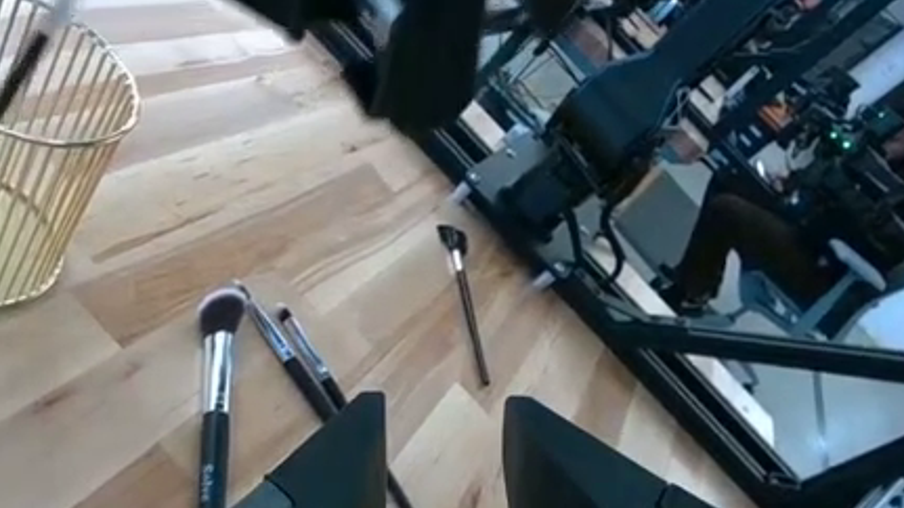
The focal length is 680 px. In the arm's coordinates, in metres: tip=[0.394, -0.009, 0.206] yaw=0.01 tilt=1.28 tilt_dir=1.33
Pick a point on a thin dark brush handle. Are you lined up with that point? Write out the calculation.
Thin dark brush handle: at (214, 443)
Going straight down, the gripper lands: below the image
Gap right in the image: about 0.028 m
Gap up in the image: about 0.119 m
Image right, in the arm's axes = (cos(yaw), sin(yaw)) = (cos(0.01), sin(0.01)) = (1.000, 0.010)
Image up, in the arm's axes = (-sin(yaw), cos(yaw)) = (-0.010, 1.000)
Move = gap right * image right + gap up * image up = 0.028 * (1.000, 0.010) + 0.119 * (-0.010, 1.000) = (0.027, 0.119) m
New position = tip + move = (0.394, -0.009) + (0.027, 0.119) = (0.421, 0.110) m
Length of the move = sqrt(0.027^2 + 0.119^2) = 0.122 m
Lined up (within 0.02 m)? 0.122 >= 0.02, so no
